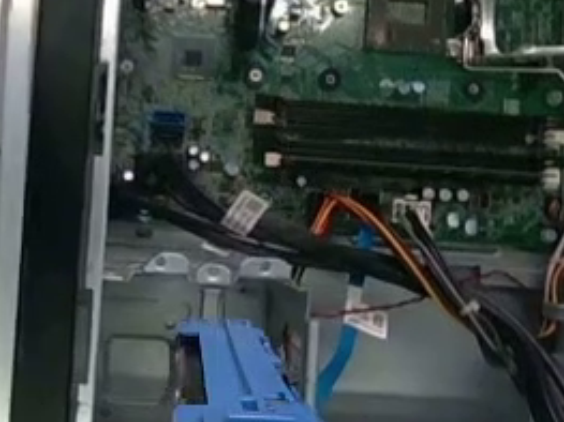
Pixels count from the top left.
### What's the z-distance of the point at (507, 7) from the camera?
About 0.454 m from the camera.

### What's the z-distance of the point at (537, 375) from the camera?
About 0.387 m from the camera.

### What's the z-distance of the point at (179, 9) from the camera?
About 0.433 m from the camera.

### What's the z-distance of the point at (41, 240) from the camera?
About 0.270 m from the camera.

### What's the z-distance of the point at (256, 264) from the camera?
About 0.296 m from the camera.

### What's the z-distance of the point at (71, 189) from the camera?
About 0.272 m from the camera.

